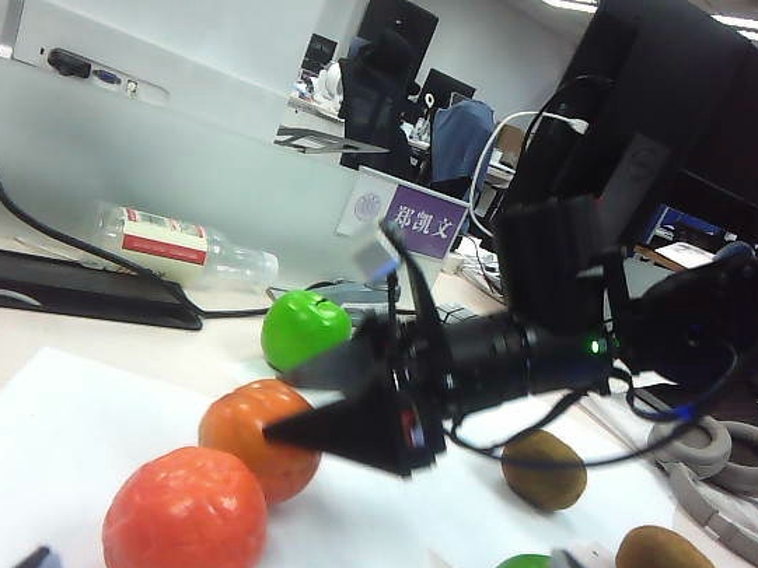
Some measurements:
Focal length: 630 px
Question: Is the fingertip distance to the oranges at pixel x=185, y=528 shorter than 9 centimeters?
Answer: nope

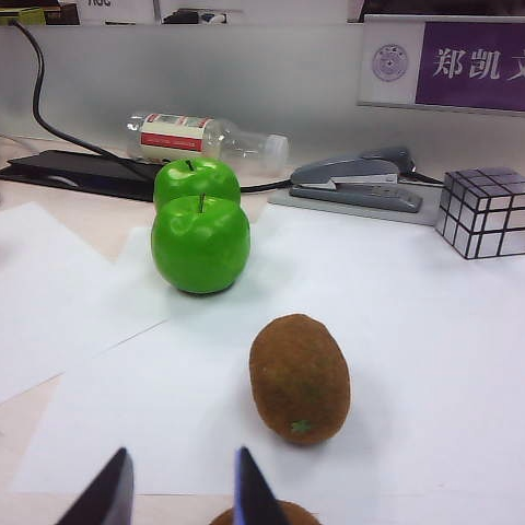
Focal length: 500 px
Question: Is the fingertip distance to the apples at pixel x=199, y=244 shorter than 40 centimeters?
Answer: yep

